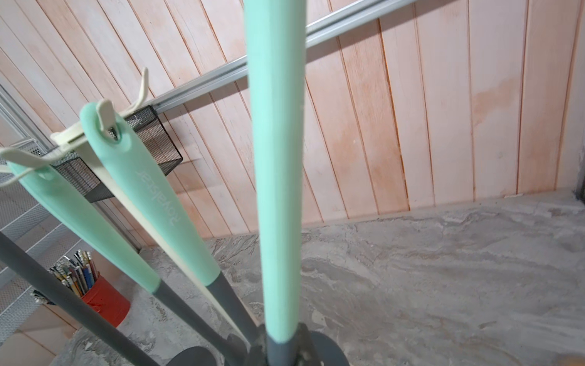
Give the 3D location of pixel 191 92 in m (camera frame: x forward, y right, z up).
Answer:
(0.535, -0.210, 0.174)

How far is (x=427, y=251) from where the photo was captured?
18.79 inches

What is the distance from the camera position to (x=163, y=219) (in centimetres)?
13.8

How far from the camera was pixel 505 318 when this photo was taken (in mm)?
355

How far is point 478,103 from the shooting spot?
0.45 m

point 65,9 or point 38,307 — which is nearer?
point 65,9

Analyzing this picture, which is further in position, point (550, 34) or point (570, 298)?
point (550, 34)

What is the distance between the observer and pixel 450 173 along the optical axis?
52.0cm

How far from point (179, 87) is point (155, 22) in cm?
12.1

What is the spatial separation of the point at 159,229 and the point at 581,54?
569 millimetres

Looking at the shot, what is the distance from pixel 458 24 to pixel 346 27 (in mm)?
165

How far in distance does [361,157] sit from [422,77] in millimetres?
172

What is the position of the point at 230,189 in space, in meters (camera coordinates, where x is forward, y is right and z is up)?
(0.695, -0.170, -0.017)

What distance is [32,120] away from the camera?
707 millimetres

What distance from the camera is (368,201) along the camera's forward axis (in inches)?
23.66

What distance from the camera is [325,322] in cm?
44.4

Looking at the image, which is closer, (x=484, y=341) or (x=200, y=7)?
(x=484, y=341)

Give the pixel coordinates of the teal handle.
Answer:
[278, 163]
